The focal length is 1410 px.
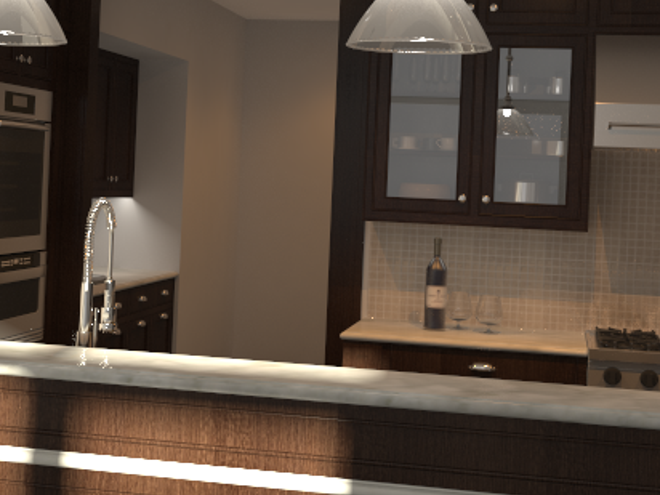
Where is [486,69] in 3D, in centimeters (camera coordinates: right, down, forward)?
(63, -73, 581)

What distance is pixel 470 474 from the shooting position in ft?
9.40

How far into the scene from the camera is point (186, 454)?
295 centimetres

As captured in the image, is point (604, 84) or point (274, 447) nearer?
point (274, 447)

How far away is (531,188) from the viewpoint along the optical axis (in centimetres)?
581

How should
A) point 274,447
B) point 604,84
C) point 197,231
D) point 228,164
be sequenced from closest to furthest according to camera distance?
point 274,447 < point 604,84 < point 197,231 < point 228,164

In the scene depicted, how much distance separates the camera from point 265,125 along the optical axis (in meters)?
9.86

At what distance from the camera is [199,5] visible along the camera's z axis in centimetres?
852

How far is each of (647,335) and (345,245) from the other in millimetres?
1309

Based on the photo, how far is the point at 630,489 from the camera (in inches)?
111

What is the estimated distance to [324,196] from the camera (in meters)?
9.81

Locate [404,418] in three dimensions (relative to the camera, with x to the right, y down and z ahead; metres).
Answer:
(0.15, 0.34, 2.88)

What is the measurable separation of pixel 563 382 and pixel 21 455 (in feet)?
9.68

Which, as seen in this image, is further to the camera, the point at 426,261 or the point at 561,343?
the point at 426,261

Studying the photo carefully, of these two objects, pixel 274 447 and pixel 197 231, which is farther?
pixel 197 231

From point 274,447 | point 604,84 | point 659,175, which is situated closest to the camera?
point 274,447

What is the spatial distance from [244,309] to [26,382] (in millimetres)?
6934

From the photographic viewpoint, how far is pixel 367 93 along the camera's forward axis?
589 cm

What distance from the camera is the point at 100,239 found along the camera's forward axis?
333 inches

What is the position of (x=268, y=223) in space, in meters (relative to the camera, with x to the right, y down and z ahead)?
(-0.43, -0.17, 9.88)

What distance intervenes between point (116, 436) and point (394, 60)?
3198mm

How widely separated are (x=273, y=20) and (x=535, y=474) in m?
7.30

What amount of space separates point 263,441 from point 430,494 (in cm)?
35
